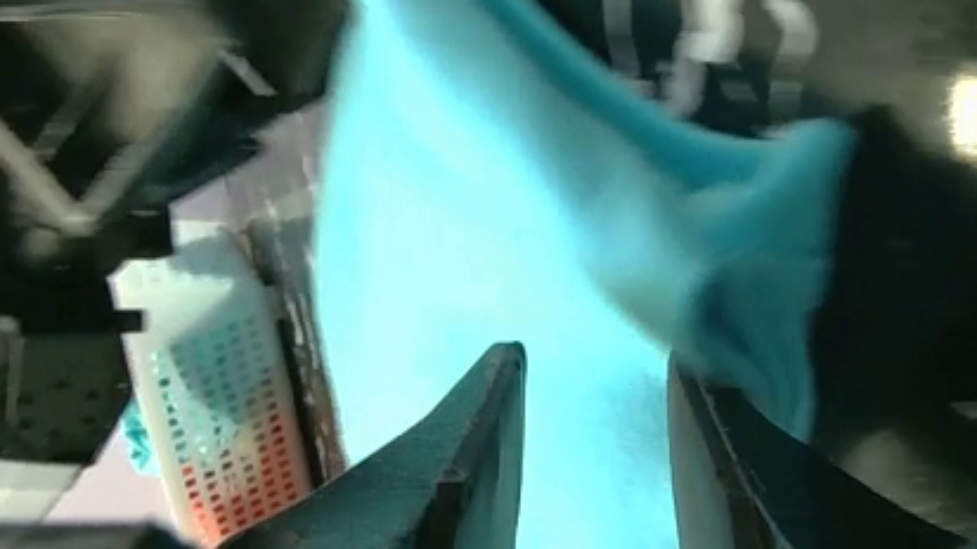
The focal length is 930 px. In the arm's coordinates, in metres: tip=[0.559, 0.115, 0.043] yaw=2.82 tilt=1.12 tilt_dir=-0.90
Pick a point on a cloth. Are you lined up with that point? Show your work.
Cloth: pixel (509, 197)
Spot straight below the gripper: (636, 346)
Gap right in the image ~ -0.034 m
Gap up in the image ~ 0.017 m
Image right, in the arm's axes = (cos(yaw), sin(yaw)) = (cos(2.82), sin(2.82)) = (-0.949, 0.316)
Image up, in the arm's axes = (-sin(yaw), cos(yaw)) = (-0.316, -0.949)
Move = gap right * image right + gap up * image up = -0.034 * (-0.949, 0.316) + 0.017 * (-0.316, -0.949) = (0.027, -0.027) m
Goal = tip + move = (0.559, 0.115) + (0.027, -0.027) = (0.586, 0.088) m
Length of the move = sqrt(0.027**2 + (-0.027)**2) = 0.038 m
Lined up (within 0.02 m)? 0.038 >= 0.02, so no
